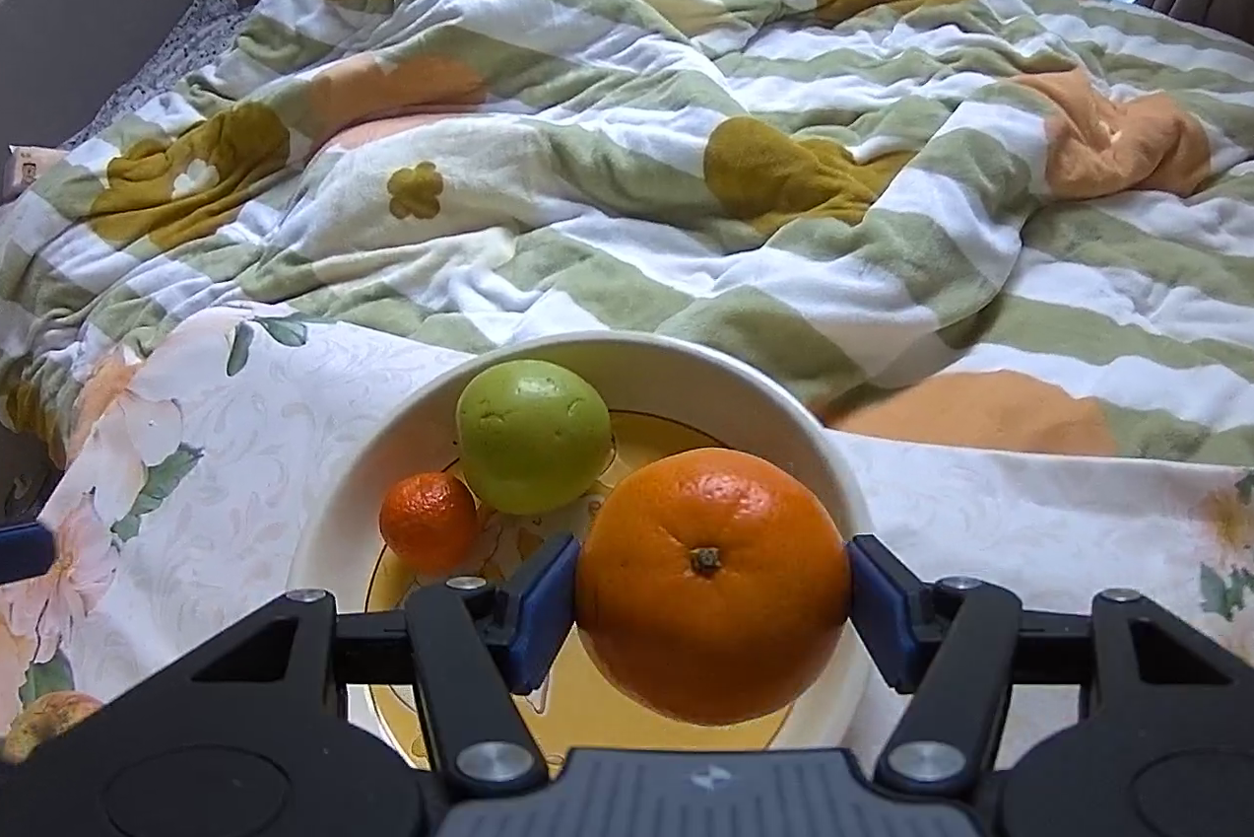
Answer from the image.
Input: Can you tell me which is farther away, the green apple at (x=531, y=424) or the striped quilt at (x=969, y=206)?
Output: The striped quilt
Input: What's the grasp width for the green apple at (x=531, y=424)? Use inches. Roughly is fine.
Output: 2 inches
